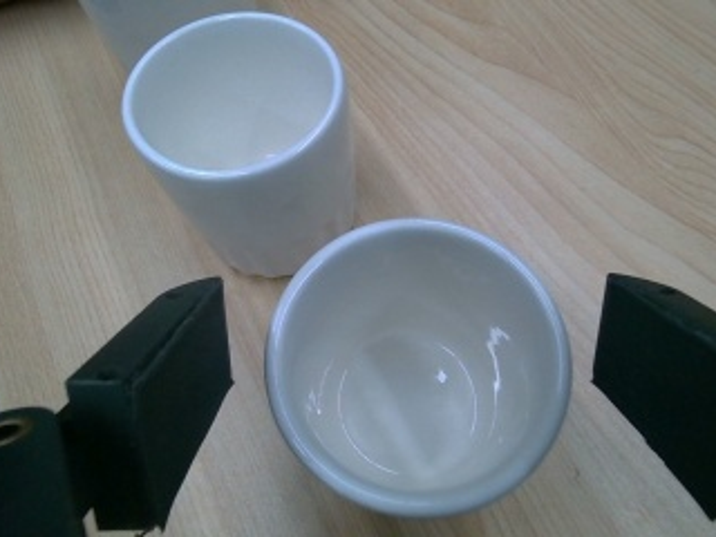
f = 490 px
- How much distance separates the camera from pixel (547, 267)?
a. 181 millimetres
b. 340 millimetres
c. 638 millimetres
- a. 181 millimetres
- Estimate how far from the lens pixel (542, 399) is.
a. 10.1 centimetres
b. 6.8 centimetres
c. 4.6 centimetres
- a. 10.1 centimetres
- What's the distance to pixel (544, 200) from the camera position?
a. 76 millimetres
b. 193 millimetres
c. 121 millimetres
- b. 193 millimetres
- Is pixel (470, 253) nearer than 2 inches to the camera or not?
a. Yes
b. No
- b. No
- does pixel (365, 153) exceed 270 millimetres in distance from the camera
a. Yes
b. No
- b. No
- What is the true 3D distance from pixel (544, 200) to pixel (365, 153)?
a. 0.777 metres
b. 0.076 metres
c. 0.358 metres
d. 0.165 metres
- b. 0.076 metres
